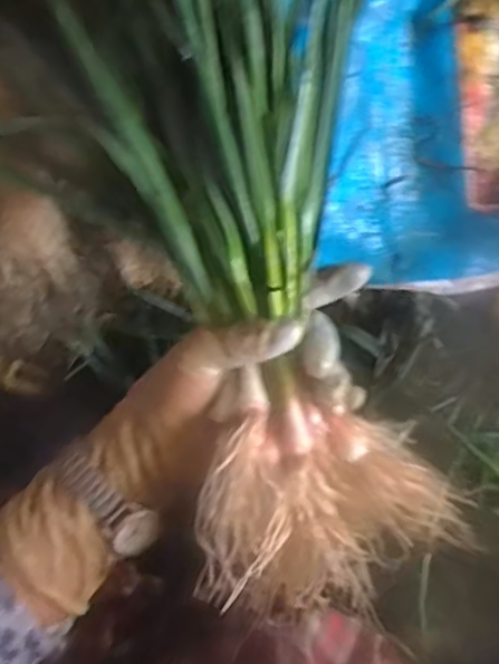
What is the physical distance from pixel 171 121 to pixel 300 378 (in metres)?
0.16

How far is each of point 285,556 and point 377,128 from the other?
26.7cm

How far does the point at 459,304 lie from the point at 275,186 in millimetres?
243

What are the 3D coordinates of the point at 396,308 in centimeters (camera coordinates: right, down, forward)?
(12.2, -2.0, 57.0)

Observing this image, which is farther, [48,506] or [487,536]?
[487,536]

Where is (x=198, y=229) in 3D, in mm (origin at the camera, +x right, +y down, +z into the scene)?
(-26, -55, 368)

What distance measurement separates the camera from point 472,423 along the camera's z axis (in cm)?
53.9

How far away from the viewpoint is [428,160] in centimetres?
47.2

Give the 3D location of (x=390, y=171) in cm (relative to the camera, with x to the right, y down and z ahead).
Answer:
(9.7, -11.1, 46.5)

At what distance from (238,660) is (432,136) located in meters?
0.34

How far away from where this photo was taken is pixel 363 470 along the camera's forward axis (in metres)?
0.35

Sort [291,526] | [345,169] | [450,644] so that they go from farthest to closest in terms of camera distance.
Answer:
[450,644] > [345,169] > [291,526]

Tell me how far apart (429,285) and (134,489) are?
233 millimetres

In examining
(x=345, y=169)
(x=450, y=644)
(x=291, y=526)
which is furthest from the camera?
(x=450, y=644)

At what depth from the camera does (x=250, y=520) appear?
1.156ft

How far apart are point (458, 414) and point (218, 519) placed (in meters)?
0.25

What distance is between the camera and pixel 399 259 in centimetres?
47.3

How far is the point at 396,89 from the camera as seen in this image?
45.9cm

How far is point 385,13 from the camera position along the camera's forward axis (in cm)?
43.4

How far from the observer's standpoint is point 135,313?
1.981ft

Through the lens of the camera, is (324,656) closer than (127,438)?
No

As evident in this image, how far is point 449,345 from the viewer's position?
21.79 inches
